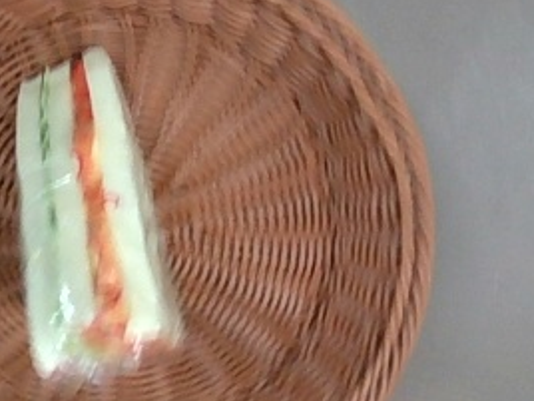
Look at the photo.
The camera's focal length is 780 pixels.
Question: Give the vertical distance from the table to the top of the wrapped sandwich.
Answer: 0.13 m

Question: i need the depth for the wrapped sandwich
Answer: 0.29 m

